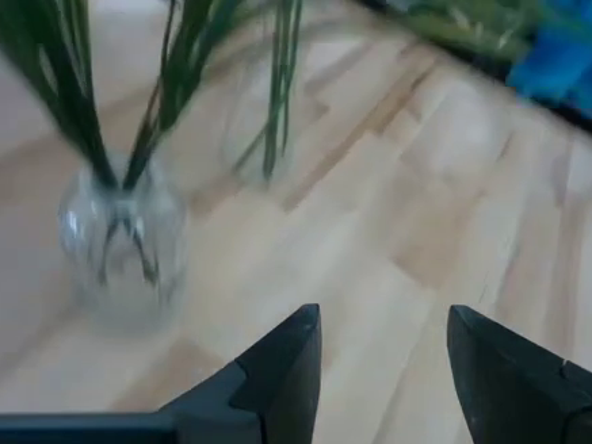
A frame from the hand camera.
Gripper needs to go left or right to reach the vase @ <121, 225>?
Left.

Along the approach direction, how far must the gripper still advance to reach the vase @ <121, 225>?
Roughly 9.0 centimetres.

